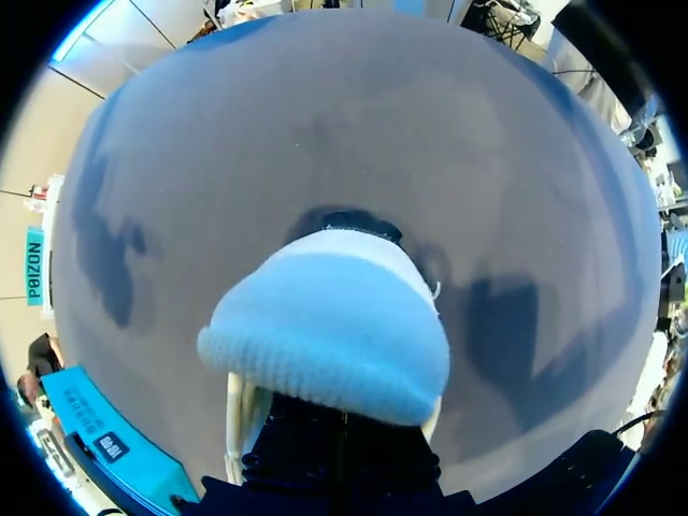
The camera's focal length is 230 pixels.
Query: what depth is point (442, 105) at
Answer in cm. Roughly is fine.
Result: The camera is 14 centimeters from point (442, 105).
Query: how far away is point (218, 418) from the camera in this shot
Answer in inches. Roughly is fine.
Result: About 6 inches from the camera.
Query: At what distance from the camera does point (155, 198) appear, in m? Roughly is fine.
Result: Looks like 0.16 meters.
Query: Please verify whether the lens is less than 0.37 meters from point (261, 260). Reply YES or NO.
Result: YES.
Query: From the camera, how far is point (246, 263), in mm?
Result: I'd say 151 millimeters.
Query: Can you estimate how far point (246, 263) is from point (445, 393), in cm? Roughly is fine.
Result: 18 centimeters or so.
